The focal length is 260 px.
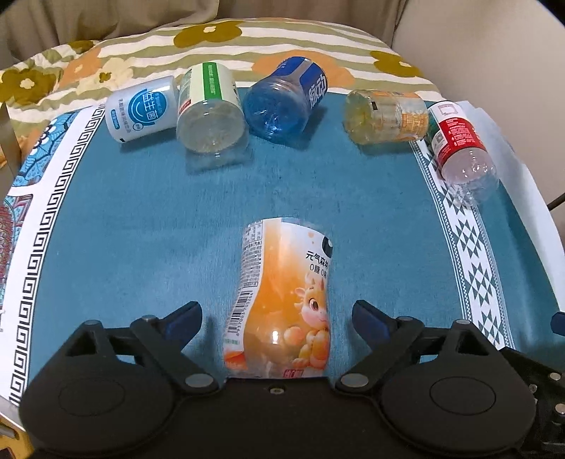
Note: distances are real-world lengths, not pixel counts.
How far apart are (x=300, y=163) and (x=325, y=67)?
586mm

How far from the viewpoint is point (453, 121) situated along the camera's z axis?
222mm

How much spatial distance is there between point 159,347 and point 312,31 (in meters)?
1.069

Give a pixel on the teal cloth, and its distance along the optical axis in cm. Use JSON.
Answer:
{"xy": [141, 219], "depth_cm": 22.0}

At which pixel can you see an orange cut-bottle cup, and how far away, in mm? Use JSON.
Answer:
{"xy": [283, 300], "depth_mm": 123}

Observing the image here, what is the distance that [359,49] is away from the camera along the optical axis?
712 mm

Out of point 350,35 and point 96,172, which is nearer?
point 96,172

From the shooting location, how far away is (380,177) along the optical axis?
251 mm

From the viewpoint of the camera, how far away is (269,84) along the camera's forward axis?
8.44 inches

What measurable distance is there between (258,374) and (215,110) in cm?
20.3

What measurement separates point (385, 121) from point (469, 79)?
2.461ft

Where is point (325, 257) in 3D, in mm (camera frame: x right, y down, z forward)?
(26, 7, 144)

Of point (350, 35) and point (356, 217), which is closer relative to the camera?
point (356, 217)

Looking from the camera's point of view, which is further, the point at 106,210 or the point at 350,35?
the point at 350,35

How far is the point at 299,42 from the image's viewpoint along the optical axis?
690 millimetres

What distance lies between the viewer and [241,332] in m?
0.121

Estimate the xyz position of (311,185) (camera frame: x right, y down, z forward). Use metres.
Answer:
(0.031, -0.056, 0.242)

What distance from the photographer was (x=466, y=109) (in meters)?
0.312

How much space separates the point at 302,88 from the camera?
21.5 centimetres

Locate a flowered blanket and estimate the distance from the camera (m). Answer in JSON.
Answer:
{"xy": [212, 42], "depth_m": 0.665}
